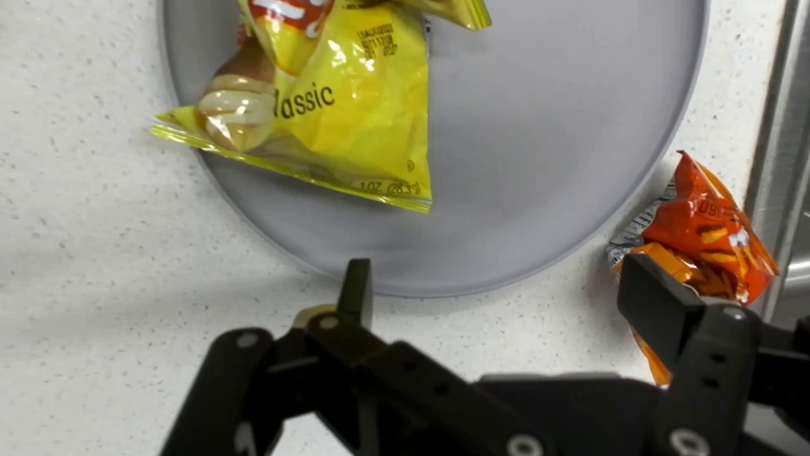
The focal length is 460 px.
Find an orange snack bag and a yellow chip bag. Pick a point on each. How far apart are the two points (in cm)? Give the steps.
Orange snack bag: pixel (690, 230), depth ≈ 25.0 cm
Yellow chip bag: pixel (311, 109), depth ≈ 17.5 cm
Difference in the image plane ≈ 19.5 cm
Depth difference = 25.0 − 17.5 = 7.5 cm
Total distance = √(difference in the image plane² + depth difference²) = √(19.5² + 7.5²) = 20.9 cm
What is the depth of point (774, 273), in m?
0.296
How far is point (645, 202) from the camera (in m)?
0.292
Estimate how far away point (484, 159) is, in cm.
26.2
